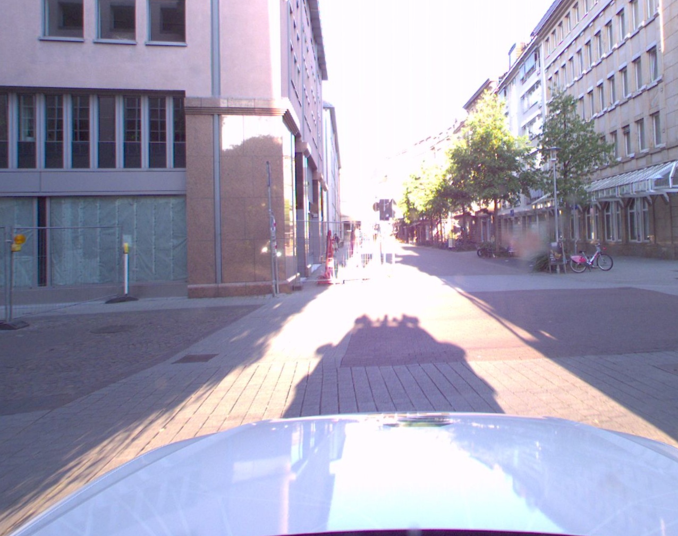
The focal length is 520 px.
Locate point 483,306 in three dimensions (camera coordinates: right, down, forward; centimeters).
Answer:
(314, 81, 1088)

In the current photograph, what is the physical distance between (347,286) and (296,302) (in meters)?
3.65

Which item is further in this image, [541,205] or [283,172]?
[541,205]

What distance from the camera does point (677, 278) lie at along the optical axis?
591 inches

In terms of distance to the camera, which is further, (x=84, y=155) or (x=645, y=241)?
(x=645, y=241)

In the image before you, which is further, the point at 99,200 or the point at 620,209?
the point at 620,209

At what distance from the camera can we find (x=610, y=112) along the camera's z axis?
26.4 meters

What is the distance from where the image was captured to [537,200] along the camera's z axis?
3699 cm

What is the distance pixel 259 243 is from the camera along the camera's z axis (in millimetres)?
14893

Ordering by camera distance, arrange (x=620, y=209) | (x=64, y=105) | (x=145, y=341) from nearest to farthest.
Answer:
(x=145, y=341)
(x=64, y=105)
(x=620, y=209)

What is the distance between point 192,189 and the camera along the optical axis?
48.0 feet

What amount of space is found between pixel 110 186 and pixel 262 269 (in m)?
4.62

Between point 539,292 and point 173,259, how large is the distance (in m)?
10.1

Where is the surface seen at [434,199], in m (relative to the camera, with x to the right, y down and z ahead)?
(11.48, -8.04, 59.42)

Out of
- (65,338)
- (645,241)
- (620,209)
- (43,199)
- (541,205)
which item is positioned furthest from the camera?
(541,205)

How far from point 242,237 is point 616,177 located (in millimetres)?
20395

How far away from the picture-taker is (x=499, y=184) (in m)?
32.7

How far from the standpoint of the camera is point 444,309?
425 inches

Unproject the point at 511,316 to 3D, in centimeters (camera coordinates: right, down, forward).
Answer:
(327, 88, 946)

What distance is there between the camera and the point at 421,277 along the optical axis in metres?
19.5

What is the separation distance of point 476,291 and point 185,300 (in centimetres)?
772

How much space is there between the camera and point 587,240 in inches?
1216

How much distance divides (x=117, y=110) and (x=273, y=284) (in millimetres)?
9057
